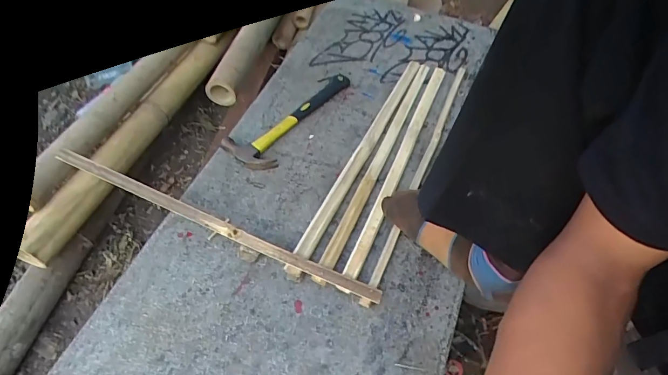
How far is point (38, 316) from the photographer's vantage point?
2.396 feet

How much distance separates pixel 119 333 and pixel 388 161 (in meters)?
0.471

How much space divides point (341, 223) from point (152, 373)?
31.2 centimetres

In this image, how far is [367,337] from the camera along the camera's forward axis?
0.523 m

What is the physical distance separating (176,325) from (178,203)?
16.6 centimetres

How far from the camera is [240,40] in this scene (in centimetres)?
95.7

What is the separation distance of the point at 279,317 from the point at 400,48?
0.612 m

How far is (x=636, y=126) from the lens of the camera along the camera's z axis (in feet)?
0.816

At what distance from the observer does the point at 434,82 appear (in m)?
0.770

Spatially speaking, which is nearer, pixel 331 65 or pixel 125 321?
pixel 125 321

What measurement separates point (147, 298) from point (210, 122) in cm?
64.0

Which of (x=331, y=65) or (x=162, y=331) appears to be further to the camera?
(x=331, y=65)

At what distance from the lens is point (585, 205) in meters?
0.287

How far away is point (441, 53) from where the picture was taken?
32.54 inches

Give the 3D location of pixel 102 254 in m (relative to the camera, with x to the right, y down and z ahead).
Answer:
(-0.485, 0.141, 0.827)

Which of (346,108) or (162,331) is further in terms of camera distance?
(346,108)

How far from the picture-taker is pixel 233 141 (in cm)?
67.1

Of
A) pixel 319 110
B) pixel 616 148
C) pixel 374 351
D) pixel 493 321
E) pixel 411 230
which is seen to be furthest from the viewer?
pixel 493 321

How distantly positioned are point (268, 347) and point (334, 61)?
1.911ft

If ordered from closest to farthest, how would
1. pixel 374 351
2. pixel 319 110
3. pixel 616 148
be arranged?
pixel 616 148, pixel 374 351, pixel 319 110

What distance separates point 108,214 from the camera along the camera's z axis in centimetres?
87.5

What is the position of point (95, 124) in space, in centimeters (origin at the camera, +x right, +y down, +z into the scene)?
(-47.7, -12.6, 79.0)

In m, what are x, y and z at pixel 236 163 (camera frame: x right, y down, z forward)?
(-0.163, -0.040, 0.656)
